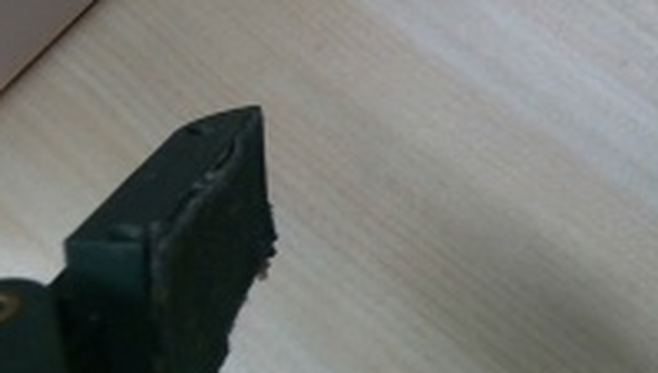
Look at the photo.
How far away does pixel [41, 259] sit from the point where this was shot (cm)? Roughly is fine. 16 cm
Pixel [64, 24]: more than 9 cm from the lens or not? Yes
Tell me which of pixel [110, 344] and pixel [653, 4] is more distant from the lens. Pixel [653, 4]
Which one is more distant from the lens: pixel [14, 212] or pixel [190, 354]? Pixel [14, 212]
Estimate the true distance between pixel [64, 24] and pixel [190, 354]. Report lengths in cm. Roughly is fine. 11 cm
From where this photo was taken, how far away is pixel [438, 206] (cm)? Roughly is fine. 15 cm
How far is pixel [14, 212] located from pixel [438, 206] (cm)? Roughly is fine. 9 cm
